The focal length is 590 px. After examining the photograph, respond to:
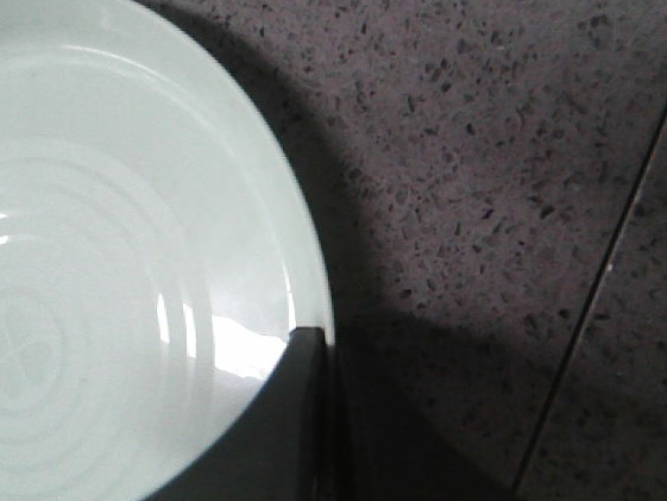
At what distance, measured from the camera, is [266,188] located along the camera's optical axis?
0.458 ft

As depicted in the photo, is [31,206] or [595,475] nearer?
[595,475]

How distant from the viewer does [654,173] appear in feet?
0.40

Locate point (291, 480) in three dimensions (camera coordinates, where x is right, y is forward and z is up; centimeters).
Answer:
(-0.5, 6.8, -2.6)

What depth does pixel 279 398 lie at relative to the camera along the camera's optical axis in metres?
0.09

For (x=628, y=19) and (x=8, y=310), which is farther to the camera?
(x=8, y=310)

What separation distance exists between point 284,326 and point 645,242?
3.14 inches

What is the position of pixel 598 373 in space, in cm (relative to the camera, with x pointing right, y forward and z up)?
(5.5, 12.4, -2.5)

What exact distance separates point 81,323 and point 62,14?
0.08 meters

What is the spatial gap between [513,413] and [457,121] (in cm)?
6.5

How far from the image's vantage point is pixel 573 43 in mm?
124

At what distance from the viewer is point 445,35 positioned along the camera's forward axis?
134 millimetres

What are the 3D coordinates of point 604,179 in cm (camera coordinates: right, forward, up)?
(5.7, 12.5, 1.5)

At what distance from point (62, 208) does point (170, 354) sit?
4.8cm

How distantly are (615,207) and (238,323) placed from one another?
0.287ft

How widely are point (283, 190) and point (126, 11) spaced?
2.33 inches

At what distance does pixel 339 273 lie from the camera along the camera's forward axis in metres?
0.14

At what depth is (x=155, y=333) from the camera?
0.478ft

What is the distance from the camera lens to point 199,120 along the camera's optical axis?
0.477ft

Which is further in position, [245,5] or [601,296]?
[245,5]

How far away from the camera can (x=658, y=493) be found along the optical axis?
121mm
